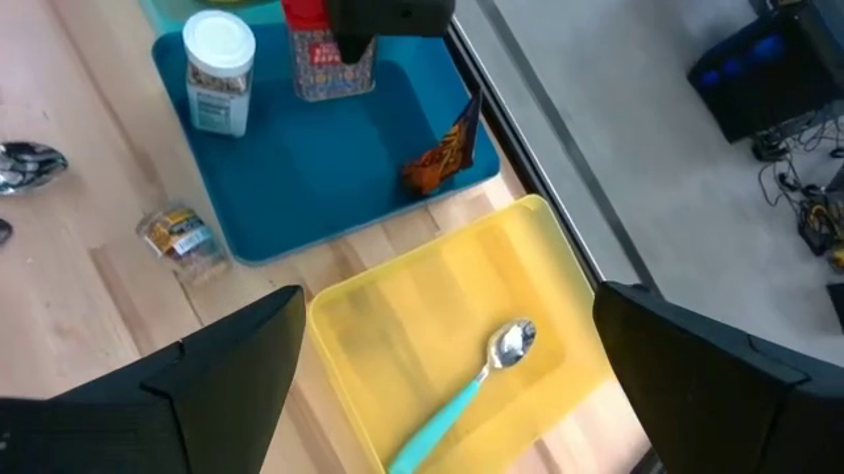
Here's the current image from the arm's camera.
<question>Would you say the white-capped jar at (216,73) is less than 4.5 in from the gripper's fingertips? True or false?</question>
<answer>false</answer>
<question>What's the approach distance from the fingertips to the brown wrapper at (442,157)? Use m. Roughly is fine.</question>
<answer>0.27 m</answer>
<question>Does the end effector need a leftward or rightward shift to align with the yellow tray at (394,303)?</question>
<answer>left</answer>
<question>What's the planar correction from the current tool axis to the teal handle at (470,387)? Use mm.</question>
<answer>35 mm to the right / 217 mm down</answer>
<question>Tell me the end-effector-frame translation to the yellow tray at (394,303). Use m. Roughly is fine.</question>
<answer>0.03 m to the left / 0.15 m down / 0.26 m forward</answer>
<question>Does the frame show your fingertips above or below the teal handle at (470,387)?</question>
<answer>above</answer>
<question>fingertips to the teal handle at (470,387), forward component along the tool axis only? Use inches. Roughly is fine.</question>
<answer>9 in</answer>
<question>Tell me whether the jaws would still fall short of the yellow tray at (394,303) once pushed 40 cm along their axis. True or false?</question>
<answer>false</answer>
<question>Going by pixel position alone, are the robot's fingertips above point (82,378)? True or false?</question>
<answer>true</answer>
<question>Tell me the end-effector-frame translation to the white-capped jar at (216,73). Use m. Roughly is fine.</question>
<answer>0.15 m to the left / 0.06 m up / 0.21 m forward</answer>
